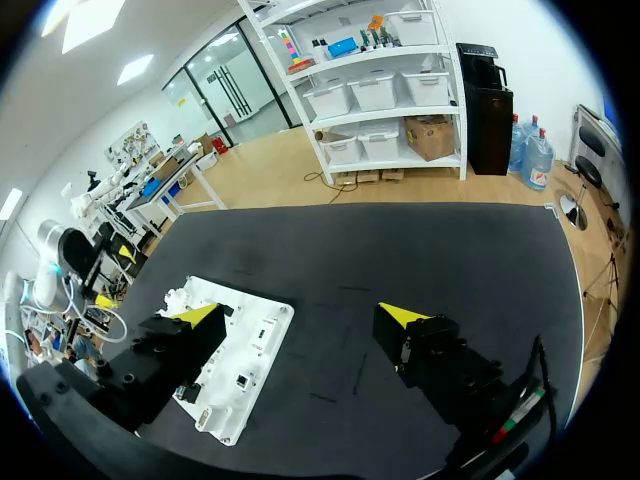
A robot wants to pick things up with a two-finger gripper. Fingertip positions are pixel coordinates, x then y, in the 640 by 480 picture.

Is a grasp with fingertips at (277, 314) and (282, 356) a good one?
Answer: No

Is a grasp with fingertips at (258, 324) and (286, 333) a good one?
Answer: Yes

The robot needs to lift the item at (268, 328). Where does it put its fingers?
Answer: [[255, 356], [282, 317]]

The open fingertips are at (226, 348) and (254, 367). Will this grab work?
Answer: No

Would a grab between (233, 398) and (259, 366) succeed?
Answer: Yes

